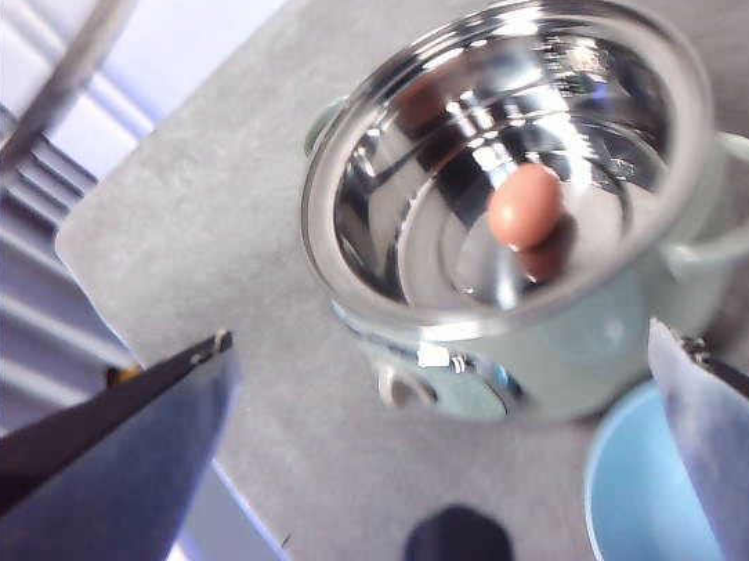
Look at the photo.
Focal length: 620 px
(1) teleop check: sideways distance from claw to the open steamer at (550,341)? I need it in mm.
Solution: right by 47
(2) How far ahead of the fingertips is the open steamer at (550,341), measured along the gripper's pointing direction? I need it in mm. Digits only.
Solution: 131
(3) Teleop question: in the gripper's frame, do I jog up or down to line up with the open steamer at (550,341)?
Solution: down
